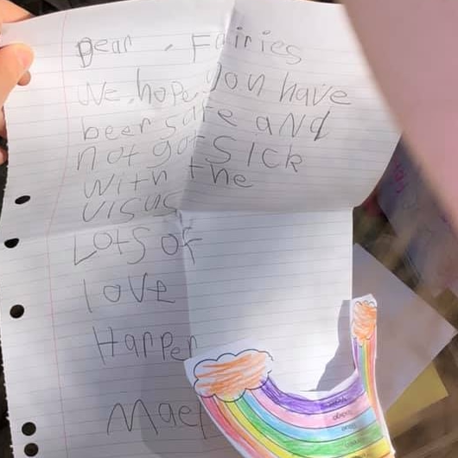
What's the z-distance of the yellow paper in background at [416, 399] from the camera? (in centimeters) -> 88.0 cm
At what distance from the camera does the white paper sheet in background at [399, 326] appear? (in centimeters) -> 88.2 cm
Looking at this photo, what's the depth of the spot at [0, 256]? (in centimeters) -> 81.4 cm
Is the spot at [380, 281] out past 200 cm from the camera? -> No
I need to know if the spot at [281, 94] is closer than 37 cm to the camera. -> No
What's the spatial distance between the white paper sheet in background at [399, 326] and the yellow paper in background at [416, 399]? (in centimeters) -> 5.7 cm
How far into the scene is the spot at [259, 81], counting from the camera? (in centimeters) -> 78.2 cm
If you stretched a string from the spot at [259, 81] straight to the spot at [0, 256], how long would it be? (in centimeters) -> 21.7 cm
